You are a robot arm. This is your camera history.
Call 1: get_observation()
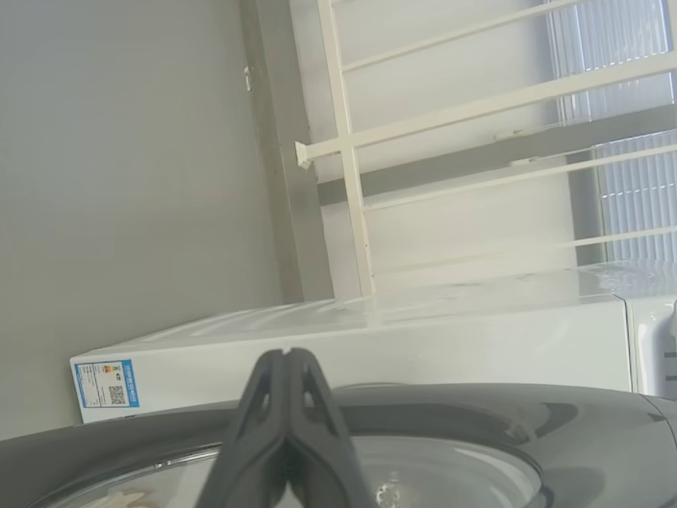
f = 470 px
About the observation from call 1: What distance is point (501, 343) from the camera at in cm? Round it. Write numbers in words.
Forty-four centimetres.
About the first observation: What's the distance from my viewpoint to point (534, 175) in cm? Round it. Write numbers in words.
One hundred seventeen centimetres.
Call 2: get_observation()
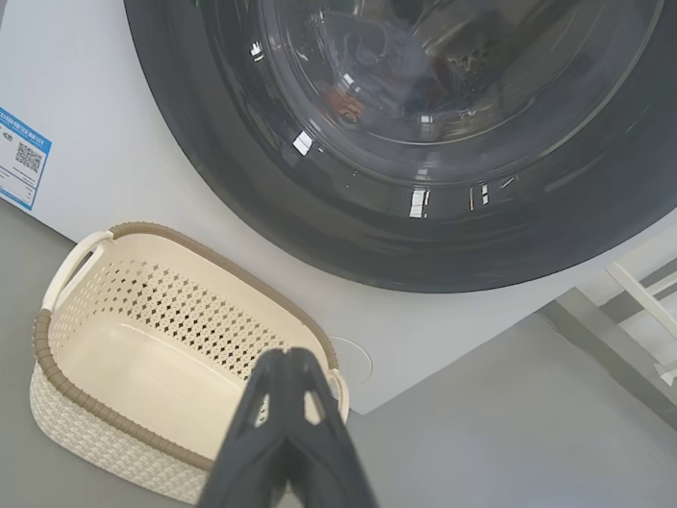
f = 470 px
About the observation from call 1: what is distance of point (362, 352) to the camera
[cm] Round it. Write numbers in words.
Forty-seven centimetres.
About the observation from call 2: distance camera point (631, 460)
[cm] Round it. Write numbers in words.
One hundred twenty-three centimetres.
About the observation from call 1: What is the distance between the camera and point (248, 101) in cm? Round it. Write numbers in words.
One hundred twelve centimetres.
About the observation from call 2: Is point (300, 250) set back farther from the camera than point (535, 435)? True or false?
False.
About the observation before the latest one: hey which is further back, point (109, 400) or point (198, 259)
Point (198, 259).
